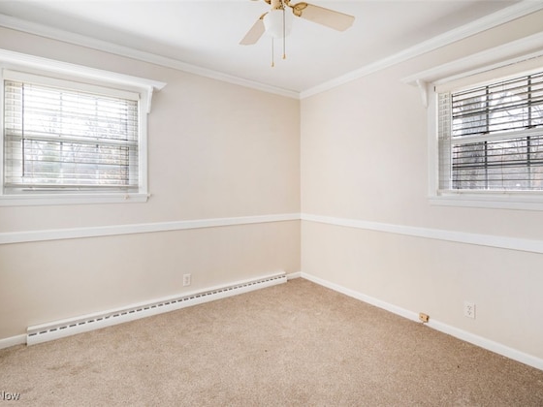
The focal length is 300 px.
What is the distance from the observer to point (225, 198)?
11.1ft

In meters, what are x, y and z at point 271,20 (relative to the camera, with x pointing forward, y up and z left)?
(1.60, 0.99, 0.00)

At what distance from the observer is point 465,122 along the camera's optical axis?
94.8 inches

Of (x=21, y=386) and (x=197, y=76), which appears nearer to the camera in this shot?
(x=21, y=386)

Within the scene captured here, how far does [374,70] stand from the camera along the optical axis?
2988 mm

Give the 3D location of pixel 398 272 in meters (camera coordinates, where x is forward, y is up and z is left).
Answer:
(2.86, -0.68, -1.24)

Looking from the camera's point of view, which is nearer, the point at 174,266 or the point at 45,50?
the point at 45,50

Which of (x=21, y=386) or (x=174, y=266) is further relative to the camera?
(x=174, y=266)

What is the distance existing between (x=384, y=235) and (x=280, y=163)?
5.18ft

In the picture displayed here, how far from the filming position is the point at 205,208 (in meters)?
3.25

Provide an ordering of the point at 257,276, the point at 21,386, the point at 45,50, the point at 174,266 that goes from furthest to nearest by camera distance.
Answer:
the point at 257,276 > the point at 174,266 > the point at 45,50 > the point at 21,386

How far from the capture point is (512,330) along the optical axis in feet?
6.94

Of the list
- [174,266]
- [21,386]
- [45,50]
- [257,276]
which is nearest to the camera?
[21,386]

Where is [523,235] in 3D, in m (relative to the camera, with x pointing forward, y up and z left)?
(2.06, -0.23, -1.78)

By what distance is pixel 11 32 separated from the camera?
227 cm

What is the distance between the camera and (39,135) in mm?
2411

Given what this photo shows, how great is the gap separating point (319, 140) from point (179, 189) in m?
1.79

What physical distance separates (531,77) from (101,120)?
11.2 feet

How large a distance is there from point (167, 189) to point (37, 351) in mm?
1621

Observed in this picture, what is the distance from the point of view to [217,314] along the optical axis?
9.51 feet

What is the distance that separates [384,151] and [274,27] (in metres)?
1.79

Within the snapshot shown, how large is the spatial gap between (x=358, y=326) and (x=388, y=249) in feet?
2.66

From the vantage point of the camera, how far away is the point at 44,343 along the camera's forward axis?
7.75 feet
